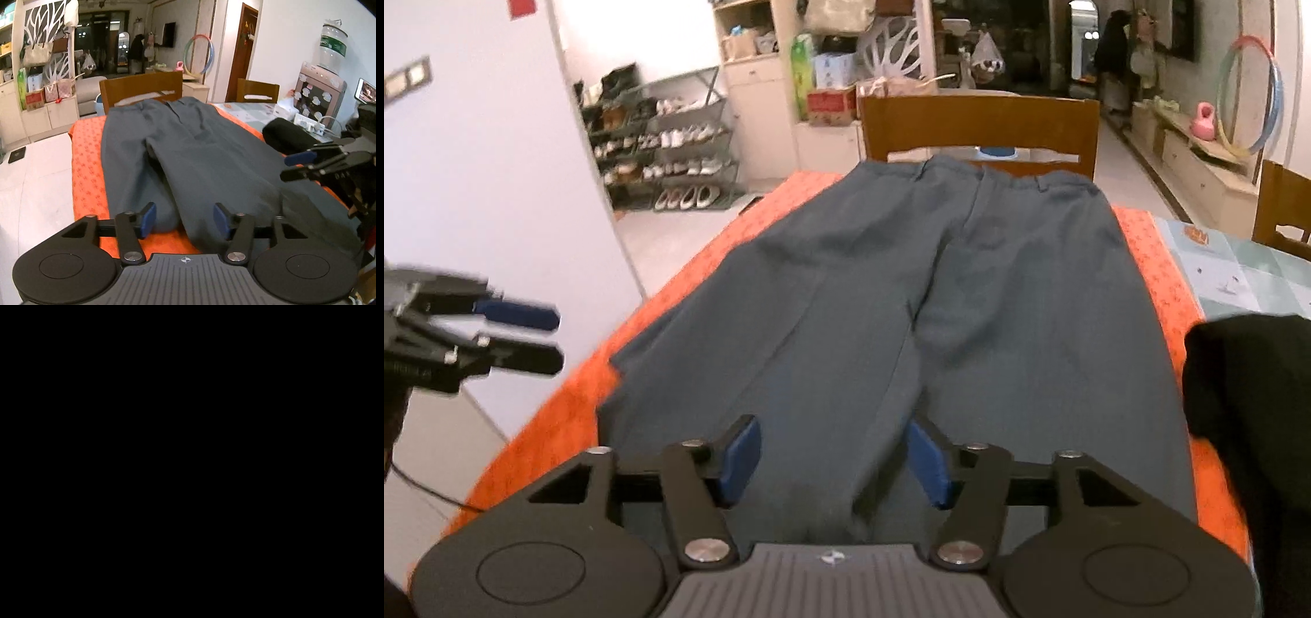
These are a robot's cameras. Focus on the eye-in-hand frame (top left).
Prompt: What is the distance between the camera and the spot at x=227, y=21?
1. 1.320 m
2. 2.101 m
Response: 2.

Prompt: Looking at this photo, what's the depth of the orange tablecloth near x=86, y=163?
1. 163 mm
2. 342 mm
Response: 2.

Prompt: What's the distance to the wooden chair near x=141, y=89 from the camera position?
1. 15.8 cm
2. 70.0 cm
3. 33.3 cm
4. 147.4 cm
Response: 2.

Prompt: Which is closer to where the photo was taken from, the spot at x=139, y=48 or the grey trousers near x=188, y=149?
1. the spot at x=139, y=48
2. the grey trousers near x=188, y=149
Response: 2.

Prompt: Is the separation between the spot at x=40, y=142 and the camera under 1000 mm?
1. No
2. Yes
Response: 1.

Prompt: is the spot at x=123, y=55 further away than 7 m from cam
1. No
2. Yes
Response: 1.

